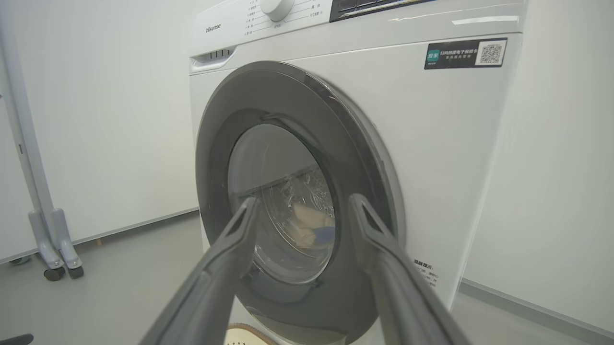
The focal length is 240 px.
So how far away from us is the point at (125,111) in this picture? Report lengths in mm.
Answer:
About 1032 millimetres
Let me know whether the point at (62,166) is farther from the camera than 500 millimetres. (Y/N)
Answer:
Y
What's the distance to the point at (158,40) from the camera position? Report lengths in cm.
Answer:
About 105.8 centimetres
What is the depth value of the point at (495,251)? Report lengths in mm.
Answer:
About 767 millimetres
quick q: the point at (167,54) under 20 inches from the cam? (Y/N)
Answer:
N
